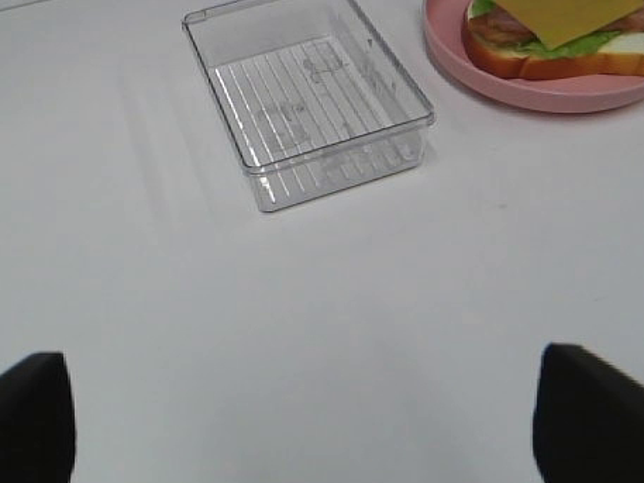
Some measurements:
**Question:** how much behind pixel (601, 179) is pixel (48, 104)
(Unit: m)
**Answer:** 0.077 m

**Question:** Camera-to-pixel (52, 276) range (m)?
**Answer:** 0.447 m

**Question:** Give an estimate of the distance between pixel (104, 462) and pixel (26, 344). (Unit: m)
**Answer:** 0.096 m

